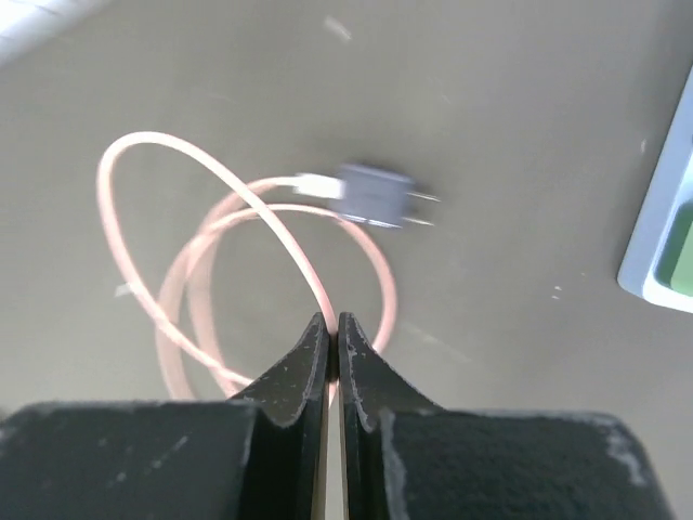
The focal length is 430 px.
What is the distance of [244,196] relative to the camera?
0.788ft

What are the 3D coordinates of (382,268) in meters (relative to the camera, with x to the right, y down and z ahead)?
(0.021, 0.002, 0.242)

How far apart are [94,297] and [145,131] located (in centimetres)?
10.5

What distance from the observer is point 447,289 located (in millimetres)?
241

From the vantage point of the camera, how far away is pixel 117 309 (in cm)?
25.8

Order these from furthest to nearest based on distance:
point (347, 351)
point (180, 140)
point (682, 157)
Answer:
point (180, 140)
point (682, 157)
point (347, 351)

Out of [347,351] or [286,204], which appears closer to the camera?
[347,351]

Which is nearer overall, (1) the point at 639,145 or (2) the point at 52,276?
(1) the point at 639,145

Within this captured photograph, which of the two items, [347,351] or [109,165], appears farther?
[109,165]

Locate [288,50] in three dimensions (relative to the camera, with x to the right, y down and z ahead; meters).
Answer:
(-0.031, -0.115, 0.227)

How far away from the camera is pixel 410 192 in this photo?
234mm

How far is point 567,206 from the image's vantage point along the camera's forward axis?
229mm

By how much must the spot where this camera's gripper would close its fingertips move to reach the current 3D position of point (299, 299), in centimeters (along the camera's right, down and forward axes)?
(-2.4, 0.1, 10.0)

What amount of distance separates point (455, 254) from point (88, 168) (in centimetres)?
21.8

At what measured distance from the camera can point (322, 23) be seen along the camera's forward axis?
0.224 metres

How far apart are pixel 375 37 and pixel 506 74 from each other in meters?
0.072

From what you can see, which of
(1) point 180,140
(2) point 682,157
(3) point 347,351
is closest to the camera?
(3) point 347,351

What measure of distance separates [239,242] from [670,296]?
22.5cm

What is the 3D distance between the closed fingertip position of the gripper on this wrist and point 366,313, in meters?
0.099

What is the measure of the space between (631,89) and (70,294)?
0.339 meters

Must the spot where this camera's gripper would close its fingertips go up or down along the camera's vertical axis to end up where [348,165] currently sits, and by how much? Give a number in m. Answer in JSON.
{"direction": "up", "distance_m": 0.074}

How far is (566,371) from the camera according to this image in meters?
0.244

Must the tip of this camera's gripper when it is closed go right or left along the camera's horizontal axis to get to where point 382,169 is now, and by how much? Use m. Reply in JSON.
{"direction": "right", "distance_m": 0.024}

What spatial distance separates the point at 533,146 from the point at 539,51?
4.8 centimetres

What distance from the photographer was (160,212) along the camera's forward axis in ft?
0.809

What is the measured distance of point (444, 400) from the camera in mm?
252

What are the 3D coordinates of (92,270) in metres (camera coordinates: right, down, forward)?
(-0.154, 0.004, 0.255)
